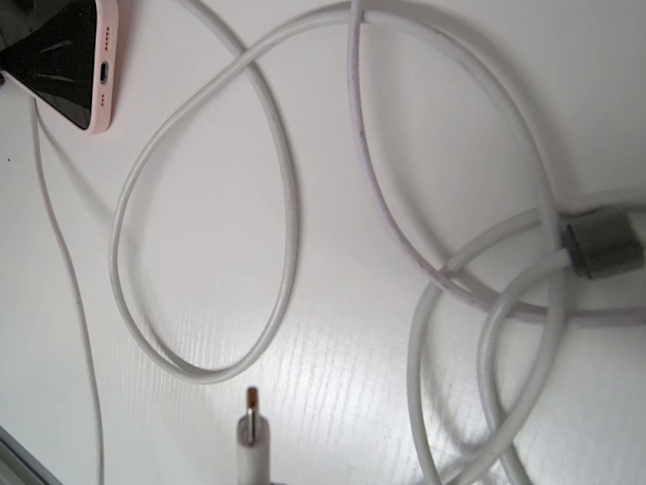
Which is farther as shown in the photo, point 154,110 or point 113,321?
point 113,321

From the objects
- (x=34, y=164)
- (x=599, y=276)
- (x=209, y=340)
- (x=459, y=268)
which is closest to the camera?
(x=599, y=276)

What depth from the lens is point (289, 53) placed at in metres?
0.189

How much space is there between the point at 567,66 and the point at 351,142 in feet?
0.232

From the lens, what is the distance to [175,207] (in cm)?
22.3

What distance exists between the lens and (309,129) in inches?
7.35

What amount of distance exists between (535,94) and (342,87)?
2.62 inches

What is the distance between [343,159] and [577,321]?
0.095 metres

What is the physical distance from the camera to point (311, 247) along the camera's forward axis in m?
0.189

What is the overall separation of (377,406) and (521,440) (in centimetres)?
5.0

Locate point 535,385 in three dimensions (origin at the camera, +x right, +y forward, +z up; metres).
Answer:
(0.067, 0.152, -0.043)

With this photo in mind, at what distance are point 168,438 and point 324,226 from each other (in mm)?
149

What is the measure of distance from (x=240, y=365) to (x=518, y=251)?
12.8cm

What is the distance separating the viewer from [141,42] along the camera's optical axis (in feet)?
0.752

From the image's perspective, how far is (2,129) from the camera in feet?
0.986

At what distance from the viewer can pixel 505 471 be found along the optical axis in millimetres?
159

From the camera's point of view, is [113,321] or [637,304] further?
[113,321]

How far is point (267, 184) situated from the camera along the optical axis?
197 millimetres

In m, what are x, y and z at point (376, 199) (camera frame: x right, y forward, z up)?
(0.019, 0.173, 0.015)

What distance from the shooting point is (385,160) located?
0.173 meters

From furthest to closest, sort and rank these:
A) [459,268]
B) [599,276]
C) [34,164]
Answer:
[34,164], [459,268], [599,276]

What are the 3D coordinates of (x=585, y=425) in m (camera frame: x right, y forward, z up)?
(0.081, 0.149, -0.054)

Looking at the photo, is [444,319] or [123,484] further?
[123,484]
